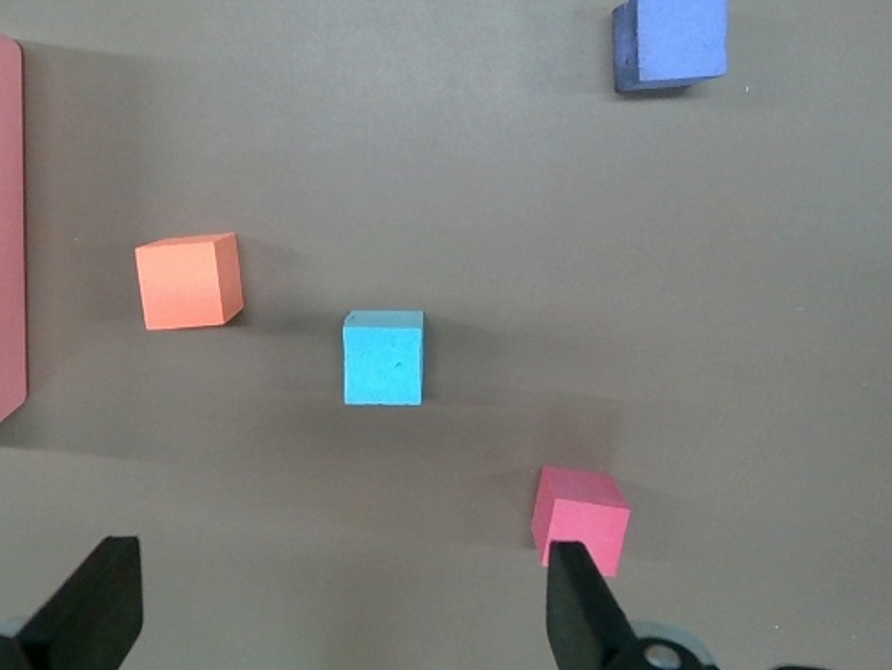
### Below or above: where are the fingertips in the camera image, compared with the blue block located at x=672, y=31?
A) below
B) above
A

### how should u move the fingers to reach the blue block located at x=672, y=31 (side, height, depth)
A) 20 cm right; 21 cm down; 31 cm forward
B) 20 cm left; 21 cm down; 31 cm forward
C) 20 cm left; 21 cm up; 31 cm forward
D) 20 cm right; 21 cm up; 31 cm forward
D

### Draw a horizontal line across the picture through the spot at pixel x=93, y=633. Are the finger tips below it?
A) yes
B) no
B

